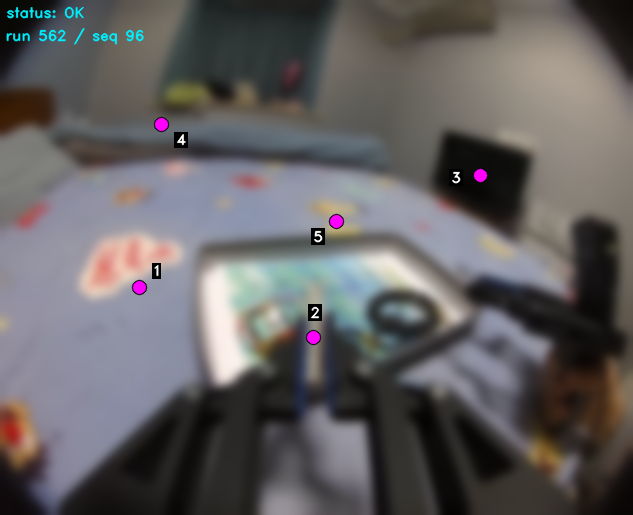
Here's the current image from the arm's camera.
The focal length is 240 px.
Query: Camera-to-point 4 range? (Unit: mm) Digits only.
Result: 1535
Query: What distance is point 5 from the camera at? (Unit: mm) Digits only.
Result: 488
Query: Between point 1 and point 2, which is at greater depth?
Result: point 1
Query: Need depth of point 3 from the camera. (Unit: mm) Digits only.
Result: 1238
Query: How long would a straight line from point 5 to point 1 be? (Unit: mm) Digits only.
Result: 376
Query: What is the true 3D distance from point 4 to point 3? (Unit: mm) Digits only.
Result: 2490
